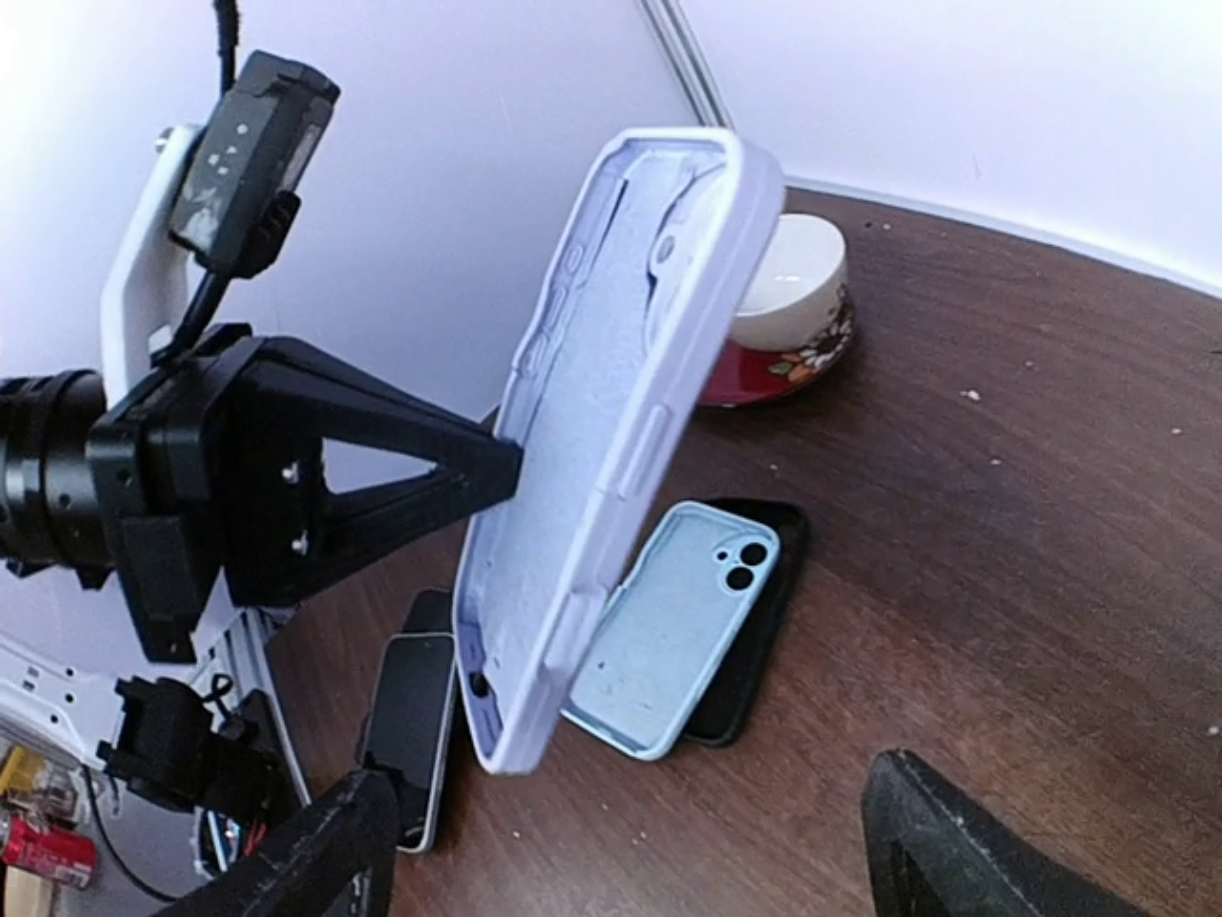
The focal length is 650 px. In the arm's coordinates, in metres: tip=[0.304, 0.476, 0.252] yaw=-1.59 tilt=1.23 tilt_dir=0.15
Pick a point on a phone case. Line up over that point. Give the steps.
Phone case: at (680, 606)
Spot straight below the gripper: (845, 888)
Offset right in the picture ≈ -0.065 m
Offset up in the picture ≈ 0.167 m
Picture right, in the arm's axes = (cos(yaw), sin(yaw)) = (cos(-1.59), sin(-1.59)) = (-0.019, -1.000)
Picture up, in the arm's axes = (-sin(yaw), cos(yaw)) = (1.000, -0.019)
Move = offset right × picture right + offset up × picture up = -0.065 × (-0.019, -1.000) + 0.167 × (1.000, -0.019) = (0.168, 0.062) m
Goal = tip + move = (0.304, 0.476) + (0.168, 0.062) = (0.472, 0.538) m
Distance to move = √(0.168² + 0.062²) = 0.179 m
Lined up before the move (within 0.02 m)? 0.179 ≥ 0.02, so no
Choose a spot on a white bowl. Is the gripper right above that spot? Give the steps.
White bowl: at (795, 295)
Spot straight below the gripper: (845, 888)
Offset right in the picture ≈ 0.053 m (as if seen from straight overhead; perspective puts the point's pixel left of the landing spot)
Offset up in the picture ≈ 0.331 m
Picture right, in the arm's axes = (cos(yaw), sin(yaw)) = (cos(-1.59), sin(-1.59)) = (-0.019, -1.000)
Picture up, in the arm's axes = (-sin(yaw), cos(yaw)) = (1.000, -0.019)
Move = offset right × picture right + offset up × picture up = 0.053 × (-0.019, -1.000) + 0.331 × (1.000, -0.019) = (0.330, -0.059) m
Goal = tip + move = (0.304, 0.476) + (0.330, -0.059) = (0.634, 0.417) m
Distance to move = √(0.330² + (-0.059)²) = 0.335 m
Lined up (within 0.02 m)? 0.335 ≥ 0.02, so no
